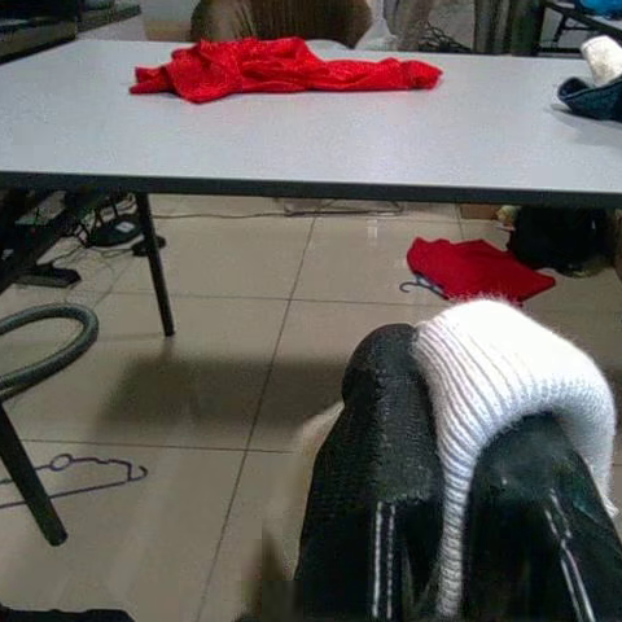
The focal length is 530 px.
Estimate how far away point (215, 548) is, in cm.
92.3
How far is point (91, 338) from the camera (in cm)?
133.2
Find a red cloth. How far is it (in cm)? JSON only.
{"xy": [206, 71], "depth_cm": 73.1}
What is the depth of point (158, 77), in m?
0.727
